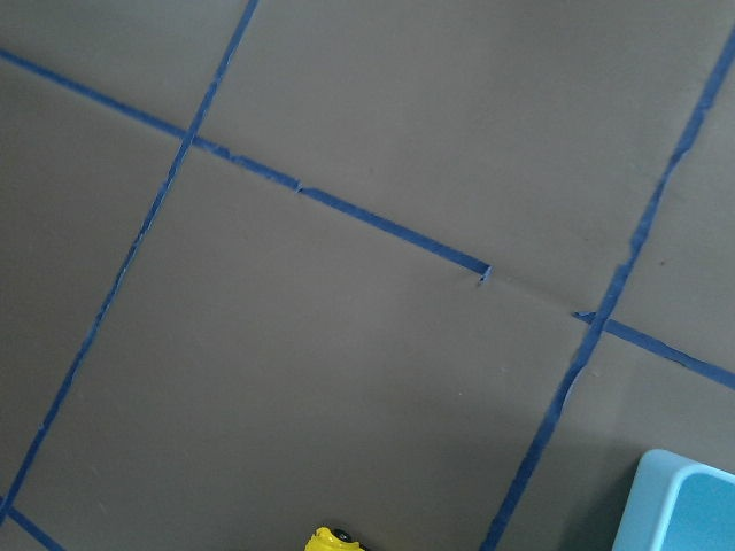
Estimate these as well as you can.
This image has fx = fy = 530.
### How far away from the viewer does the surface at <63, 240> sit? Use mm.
532 mm

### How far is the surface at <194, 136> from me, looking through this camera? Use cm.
50.6 cm

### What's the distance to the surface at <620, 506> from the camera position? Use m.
0.373 m

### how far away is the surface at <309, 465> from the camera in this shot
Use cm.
43.8 cm

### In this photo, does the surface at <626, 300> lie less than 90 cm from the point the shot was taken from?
yes

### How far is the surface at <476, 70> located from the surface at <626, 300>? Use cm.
21.9 cm

